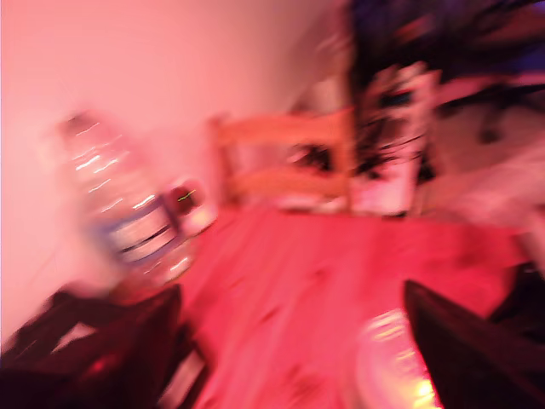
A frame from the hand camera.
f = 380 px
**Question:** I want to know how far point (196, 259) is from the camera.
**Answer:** Roughly 77.4 cm.

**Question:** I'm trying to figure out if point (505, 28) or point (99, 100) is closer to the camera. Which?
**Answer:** Going with point (99, 100).

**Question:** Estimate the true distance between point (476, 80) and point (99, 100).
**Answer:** Close to 260.1 cm.

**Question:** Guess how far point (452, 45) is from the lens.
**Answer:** Maybe 218.1 cm.

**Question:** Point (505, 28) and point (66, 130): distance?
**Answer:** Straight line: 200.5 cm.

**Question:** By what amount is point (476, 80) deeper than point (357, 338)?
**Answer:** Depth difference is 204.0 cm.

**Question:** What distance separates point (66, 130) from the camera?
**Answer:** 60.5 cm.

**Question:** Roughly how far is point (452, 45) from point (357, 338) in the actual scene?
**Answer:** My estimate is 214.8 cm.

